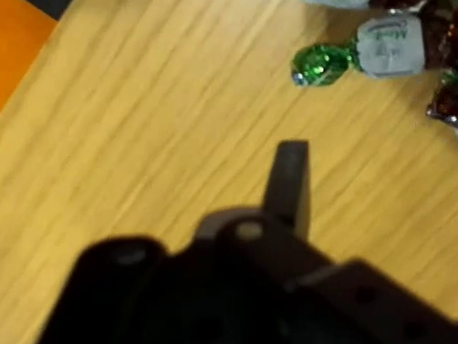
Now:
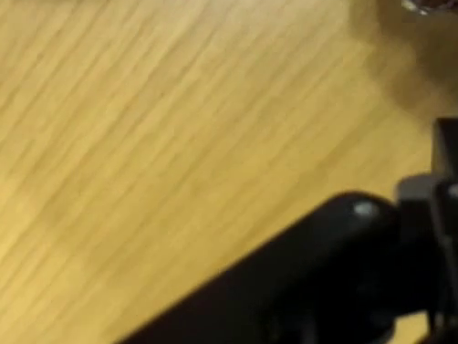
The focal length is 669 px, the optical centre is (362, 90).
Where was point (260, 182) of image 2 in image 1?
hidden
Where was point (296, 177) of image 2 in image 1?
[437, 287]
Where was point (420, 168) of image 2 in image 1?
out of view
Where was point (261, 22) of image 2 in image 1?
[412, 150]
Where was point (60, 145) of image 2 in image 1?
hidden
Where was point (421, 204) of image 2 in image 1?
on the gripper
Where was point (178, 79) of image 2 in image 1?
[330, 201]
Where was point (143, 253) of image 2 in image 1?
out of view
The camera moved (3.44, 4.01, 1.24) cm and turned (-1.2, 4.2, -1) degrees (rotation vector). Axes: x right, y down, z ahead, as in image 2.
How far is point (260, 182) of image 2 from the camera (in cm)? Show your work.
Match in image 1: hidden, so can't triangulate
Depth by eye ~ 26.0 cm
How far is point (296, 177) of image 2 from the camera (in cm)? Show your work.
Match in image 1: (437, 287)
Lens distortion: small
Corrected for the turn = (437, 287) rotated by (1.2, -4.2, 1) degrees = (384, 272)
Parallax in y = 272 - 177 = 95 px
Pixels from centre = 272 - 90 = 182 px
Depth = (focal length * move down - pixels from centre * move ahead) / parallax = (669 * 4.01 - 182 * 1.24) / 95 = (2682.69 - 225.68) / 95 = 2457.01 / 95 = 25.9 cm
